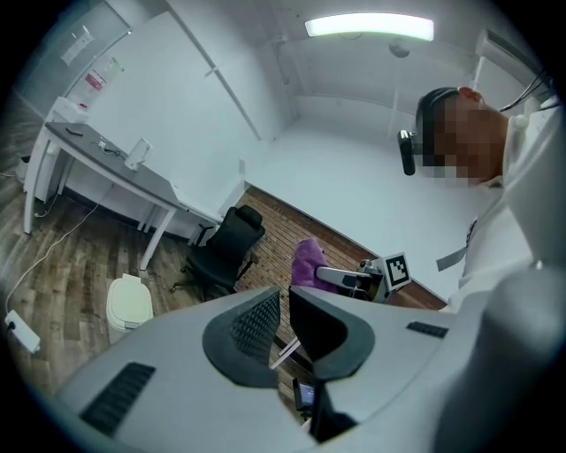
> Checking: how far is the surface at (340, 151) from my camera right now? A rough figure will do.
The surface at (340, 151) sits about 1.65 m away.
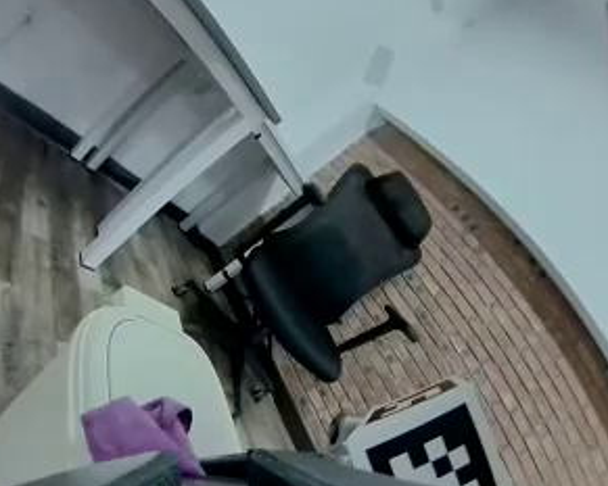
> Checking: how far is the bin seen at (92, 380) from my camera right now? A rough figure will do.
The bin seen at (92, 380) sits about 0.21 m away.
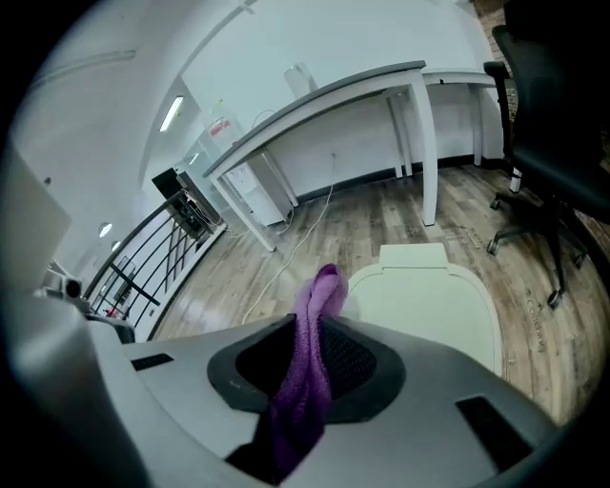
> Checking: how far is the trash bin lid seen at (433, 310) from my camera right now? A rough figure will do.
The trash bin lid seen at (433, 310) sits about 0.13 m away.
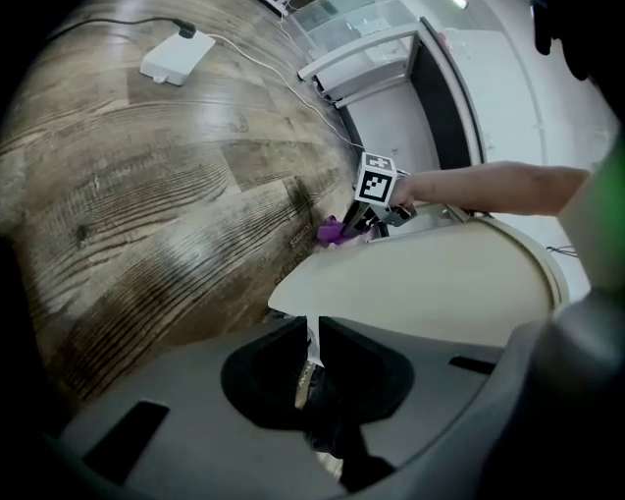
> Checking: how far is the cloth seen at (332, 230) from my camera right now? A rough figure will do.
The cloth seen at (332, 230) sits about 0.37 m away.
